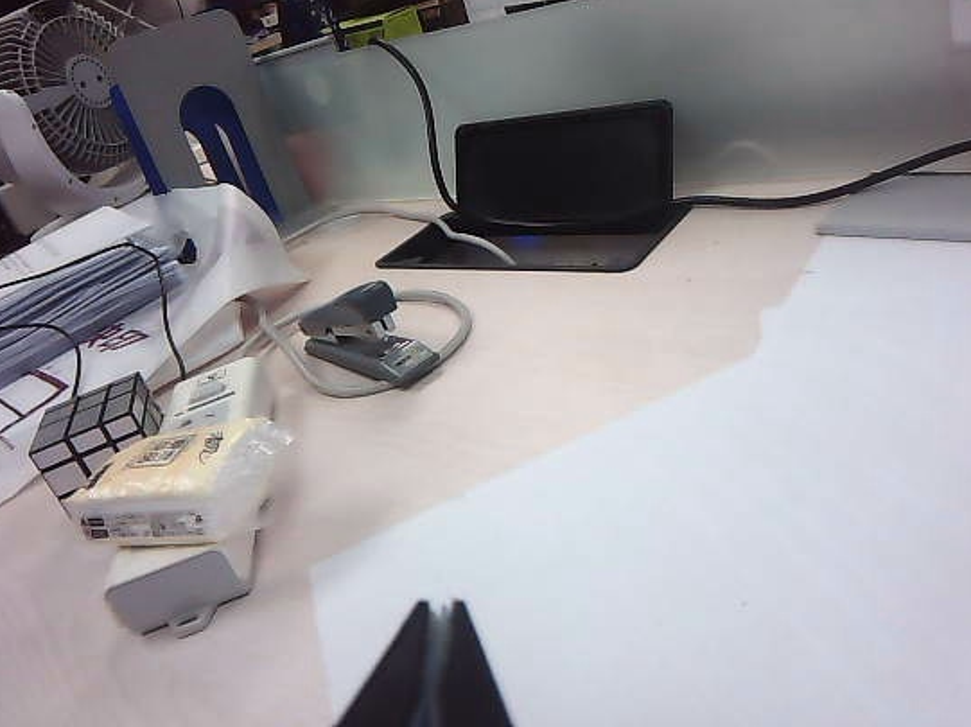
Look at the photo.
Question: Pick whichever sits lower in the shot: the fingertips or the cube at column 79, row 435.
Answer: the fingertips

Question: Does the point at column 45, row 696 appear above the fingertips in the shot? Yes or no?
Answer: no

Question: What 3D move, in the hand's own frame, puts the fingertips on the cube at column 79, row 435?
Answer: left 9.3 inches / down 8.7 inches / forward 11.0 inches

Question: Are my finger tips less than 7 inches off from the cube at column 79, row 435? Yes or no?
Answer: no

